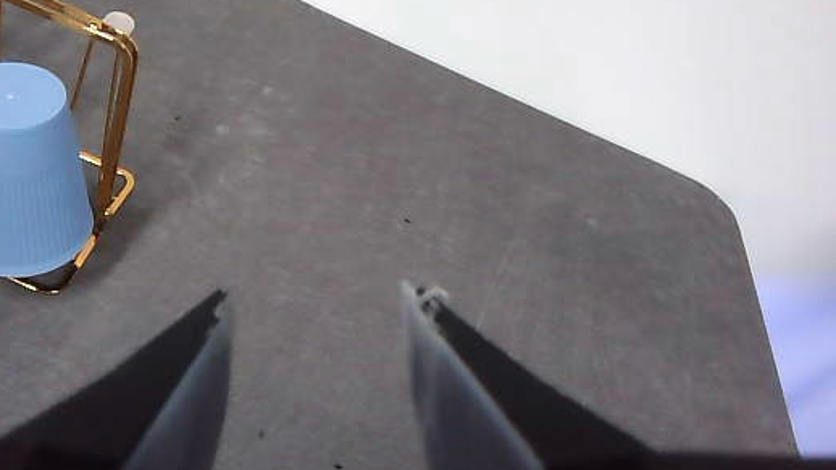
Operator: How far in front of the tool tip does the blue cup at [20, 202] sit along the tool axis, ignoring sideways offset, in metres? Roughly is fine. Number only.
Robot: 0.25
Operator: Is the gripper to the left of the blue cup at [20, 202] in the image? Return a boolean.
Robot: False
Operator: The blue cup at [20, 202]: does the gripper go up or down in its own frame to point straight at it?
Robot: down
